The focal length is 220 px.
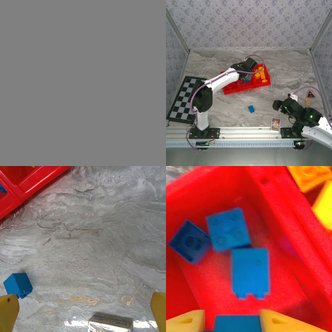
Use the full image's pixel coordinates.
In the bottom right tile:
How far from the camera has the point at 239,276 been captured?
183mm

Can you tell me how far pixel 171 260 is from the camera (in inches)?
8.10

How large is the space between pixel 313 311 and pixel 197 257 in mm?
119

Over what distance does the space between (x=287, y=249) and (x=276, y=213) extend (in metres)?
0.038

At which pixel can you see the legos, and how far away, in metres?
[228, 228], 0.181 metres

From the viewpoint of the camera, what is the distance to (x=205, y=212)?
209 mm

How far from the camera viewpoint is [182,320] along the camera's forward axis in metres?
0.079

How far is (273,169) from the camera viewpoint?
14.5 cm

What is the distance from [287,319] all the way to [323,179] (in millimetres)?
155

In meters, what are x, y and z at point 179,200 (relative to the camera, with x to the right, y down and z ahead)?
(-0.054, -0.038, 0.162)

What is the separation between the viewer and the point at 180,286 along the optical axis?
0.197 m

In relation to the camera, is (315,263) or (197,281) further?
(197,281)

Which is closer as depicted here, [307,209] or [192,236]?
[307,209]

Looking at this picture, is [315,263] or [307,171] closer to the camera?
[315,263]

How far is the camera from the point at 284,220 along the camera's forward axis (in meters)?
0.142

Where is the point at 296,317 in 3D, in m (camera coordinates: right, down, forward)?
(0.044, 0.064, 0.208)

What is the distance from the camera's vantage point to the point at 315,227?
5.47 inches

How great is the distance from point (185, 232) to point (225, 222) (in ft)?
0.159
